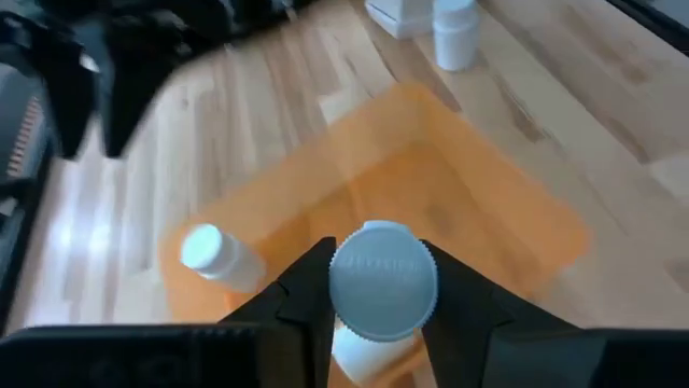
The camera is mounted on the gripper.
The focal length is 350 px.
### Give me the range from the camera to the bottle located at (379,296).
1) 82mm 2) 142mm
1

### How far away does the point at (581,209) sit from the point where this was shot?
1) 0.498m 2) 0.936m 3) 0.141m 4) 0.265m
4

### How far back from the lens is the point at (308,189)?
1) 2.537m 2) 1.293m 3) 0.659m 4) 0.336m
4

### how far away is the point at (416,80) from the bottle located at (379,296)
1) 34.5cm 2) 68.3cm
1

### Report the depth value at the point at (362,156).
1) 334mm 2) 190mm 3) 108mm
1

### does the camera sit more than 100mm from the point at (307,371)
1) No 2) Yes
1

